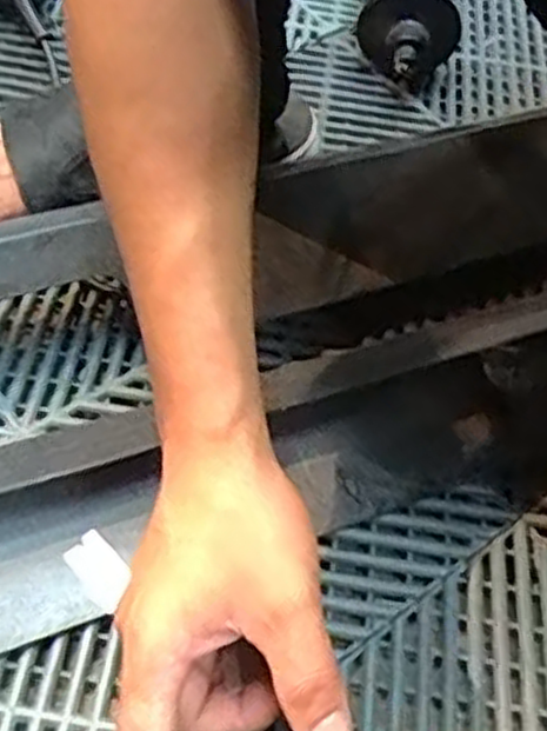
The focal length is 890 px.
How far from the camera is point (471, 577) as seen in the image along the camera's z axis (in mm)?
482

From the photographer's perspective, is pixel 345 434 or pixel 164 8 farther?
pixel 345 434

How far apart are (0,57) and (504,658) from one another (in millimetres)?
551

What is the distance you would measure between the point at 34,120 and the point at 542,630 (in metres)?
0.411

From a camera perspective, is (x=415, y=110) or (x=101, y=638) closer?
(x=101, y=638)

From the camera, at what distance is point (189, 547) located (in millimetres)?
347

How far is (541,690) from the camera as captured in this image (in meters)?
0.456

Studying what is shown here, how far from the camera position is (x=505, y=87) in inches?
28.47

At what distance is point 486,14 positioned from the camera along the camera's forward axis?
776mm

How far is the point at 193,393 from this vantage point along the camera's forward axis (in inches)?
13.84

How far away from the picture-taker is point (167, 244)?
1.142ft

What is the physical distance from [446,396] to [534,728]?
0.179 m

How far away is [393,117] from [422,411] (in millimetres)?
277

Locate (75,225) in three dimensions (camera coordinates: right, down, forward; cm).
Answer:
(-11.2, -8.0, 50.0)

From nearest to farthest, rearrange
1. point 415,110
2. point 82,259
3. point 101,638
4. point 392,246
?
1. point 101,638
2. point 82,259
3. point 392,246
4. point 415,110

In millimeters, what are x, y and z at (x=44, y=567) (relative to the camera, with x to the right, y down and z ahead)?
(-115, 101, 456)

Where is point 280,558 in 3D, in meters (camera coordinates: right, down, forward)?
(0.003, 0.072, 0.341)

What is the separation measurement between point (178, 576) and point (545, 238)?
377 millimetres

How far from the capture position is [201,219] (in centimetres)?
35.0

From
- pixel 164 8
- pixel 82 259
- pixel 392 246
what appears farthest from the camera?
pixel 392 246

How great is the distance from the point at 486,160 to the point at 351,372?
0.184m

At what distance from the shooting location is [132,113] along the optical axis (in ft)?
1.115

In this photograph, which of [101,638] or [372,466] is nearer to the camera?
[101,638]
